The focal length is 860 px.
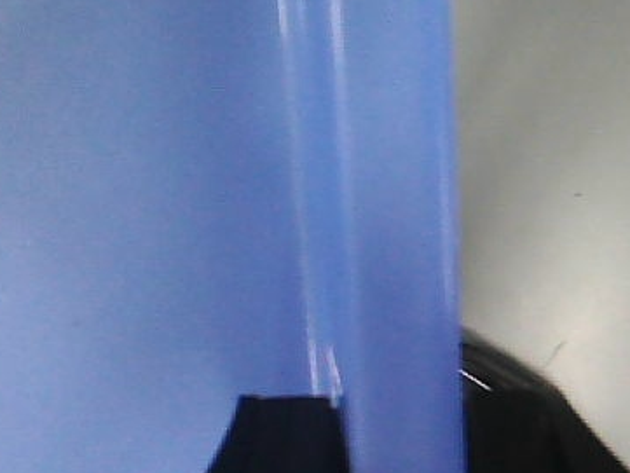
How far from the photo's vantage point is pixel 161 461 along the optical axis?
15.9 cm

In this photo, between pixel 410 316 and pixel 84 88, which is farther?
pixel 84 88

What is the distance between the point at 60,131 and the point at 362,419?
0.075m

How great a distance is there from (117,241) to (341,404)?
61 millimetres

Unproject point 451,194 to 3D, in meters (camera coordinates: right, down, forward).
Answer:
(0.017, -0.005, 0.106)

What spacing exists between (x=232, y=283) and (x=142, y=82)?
1.45 inches

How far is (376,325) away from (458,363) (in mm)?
11

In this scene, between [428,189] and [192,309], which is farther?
[192,309]

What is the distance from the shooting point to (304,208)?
158 mm

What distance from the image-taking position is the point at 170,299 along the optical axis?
151 millimetres

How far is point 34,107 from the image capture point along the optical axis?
14.5 cm

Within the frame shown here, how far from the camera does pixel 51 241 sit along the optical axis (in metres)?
0.149

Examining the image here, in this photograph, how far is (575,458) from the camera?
0.301ft

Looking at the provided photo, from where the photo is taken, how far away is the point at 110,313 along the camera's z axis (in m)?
0.152

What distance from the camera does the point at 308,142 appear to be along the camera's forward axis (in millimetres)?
155

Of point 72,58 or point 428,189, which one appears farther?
point 72,58

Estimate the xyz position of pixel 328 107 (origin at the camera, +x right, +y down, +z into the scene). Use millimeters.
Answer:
(2, -21, 136)

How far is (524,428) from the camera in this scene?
0.097 metres

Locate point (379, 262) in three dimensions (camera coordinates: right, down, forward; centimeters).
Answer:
(0.8, 0.3, 10.7)
